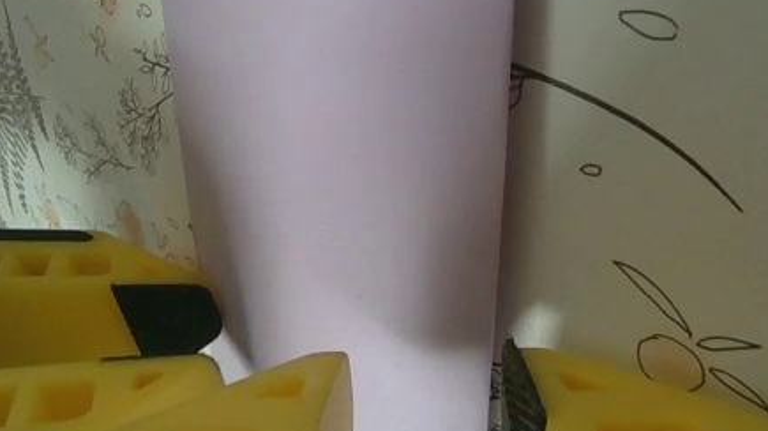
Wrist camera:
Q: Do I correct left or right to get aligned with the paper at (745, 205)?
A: right
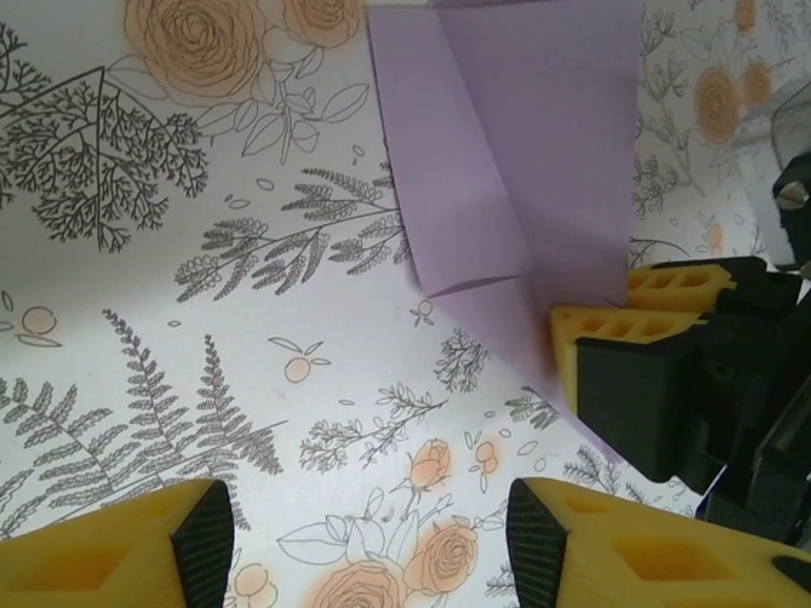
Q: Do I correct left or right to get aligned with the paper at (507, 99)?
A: right
